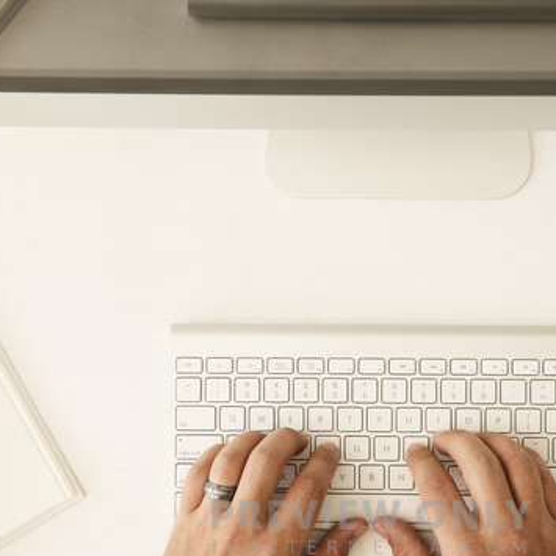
**Question:** The monitor stand at pixel (398, 162), length end to end, in centimetres?
**Answer:** 17.8 cm

